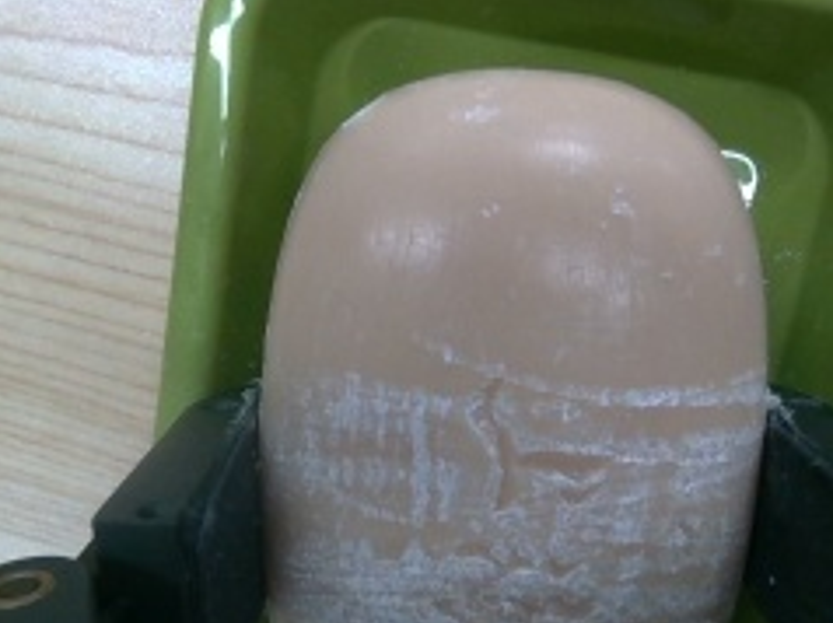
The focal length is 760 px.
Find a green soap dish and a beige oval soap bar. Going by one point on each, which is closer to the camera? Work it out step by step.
Green soap dish: at (831, 89), depth ≈ 9.6 cm
Beige oval soap bar: at (512, 369), depth ≈ 7.0 cm
Depths: 7.0 < 9.6
Closer: beige oval soap bar
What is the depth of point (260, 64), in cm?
8.8
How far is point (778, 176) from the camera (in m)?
0.112
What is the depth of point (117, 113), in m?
0.122
